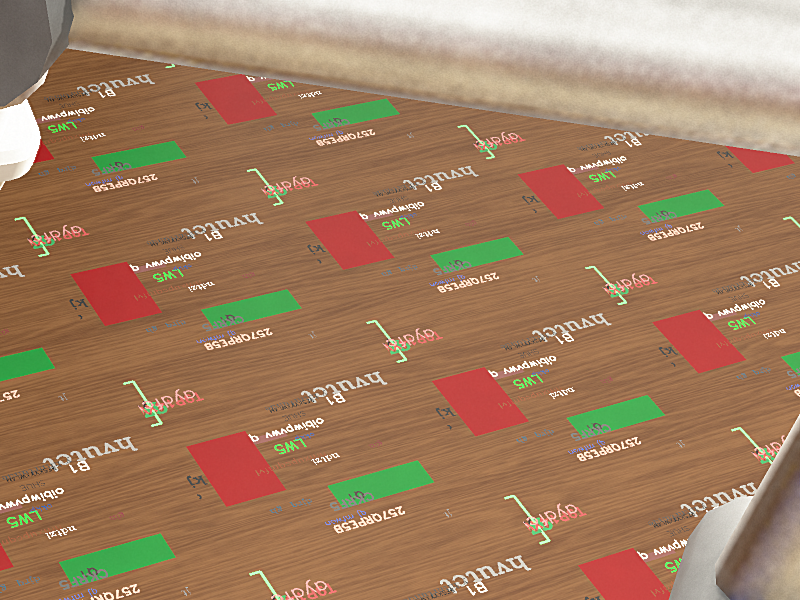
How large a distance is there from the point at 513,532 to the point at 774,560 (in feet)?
4.07

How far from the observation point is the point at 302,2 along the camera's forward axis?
0.98 meters

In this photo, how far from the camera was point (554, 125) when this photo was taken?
2.95 m

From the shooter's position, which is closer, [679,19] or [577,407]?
[679,19]

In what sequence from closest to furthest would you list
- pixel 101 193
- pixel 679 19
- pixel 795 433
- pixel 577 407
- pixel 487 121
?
pixel 679 19 → pixel 795 433 → pixel 577 407 → pixel 101 193 → pixel 487 121

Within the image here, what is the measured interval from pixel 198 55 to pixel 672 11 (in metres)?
0.20

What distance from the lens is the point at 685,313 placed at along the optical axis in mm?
2693

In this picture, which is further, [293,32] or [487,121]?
[487,121]

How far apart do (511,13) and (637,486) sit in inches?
60.05

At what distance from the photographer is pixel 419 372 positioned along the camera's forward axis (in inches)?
100.08

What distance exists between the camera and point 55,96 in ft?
9.30

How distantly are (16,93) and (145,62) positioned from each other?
6.317 feet

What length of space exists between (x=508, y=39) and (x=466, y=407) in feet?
5.08

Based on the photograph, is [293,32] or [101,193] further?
[101,193]

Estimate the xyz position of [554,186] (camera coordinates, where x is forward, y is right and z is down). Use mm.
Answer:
(2847, 187, -137)

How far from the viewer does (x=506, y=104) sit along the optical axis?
1001 mm

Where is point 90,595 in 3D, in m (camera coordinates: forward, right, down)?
(2.220, -0.292, 0.279)

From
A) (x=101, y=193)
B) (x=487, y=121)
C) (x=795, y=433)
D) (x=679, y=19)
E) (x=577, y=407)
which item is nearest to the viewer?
(x=679, y=19)

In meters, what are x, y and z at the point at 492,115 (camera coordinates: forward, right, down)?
(2.945, 0.116, -0.231)

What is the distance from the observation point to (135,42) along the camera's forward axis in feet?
3.32

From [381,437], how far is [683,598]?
1270 millimetres

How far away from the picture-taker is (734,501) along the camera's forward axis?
1236 millimetres

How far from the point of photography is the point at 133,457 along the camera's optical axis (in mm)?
2373
